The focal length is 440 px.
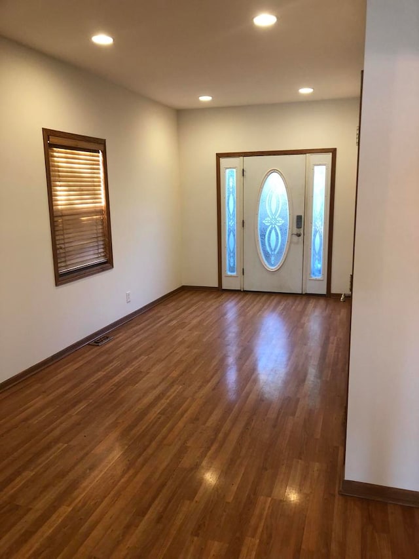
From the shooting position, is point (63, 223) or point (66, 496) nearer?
point (66, 496)

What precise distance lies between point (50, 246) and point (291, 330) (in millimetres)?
2609

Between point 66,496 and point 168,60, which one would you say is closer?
point 66,496

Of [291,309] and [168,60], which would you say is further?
[291,309]

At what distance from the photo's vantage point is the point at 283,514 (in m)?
2.09

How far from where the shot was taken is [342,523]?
2.02m

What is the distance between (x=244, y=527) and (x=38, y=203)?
2910 millimetres

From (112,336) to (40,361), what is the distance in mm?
979

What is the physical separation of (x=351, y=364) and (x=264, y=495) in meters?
0.80

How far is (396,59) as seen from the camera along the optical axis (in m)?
1.83

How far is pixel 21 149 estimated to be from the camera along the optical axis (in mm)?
3486

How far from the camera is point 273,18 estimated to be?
2.92 meters

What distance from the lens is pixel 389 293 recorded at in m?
2.01

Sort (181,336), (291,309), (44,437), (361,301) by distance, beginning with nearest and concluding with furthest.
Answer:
(361,301) → (44,437) → (181,336) → (291,309)

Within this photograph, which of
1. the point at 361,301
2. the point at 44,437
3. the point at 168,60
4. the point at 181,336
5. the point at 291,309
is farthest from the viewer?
the point at 291,309

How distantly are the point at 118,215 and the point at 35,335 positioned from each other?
173 cm

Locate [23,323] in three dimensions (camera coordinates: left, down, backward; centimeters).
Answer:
(152, 36, -359)

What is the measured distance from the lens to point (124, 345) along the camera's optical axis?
4.41 m

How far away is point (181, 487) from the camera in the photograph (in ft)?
7.52

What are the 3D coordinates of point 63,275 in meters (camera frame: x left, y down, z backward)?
(1.35, -0.04, -4.07)

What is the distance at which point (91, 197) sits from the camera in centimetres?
445

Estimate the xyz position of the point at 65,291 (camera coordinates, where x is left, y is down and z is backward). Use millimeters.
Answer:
(1336, 116, -4094)

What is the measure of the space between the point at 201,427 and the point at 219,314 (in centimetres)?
268
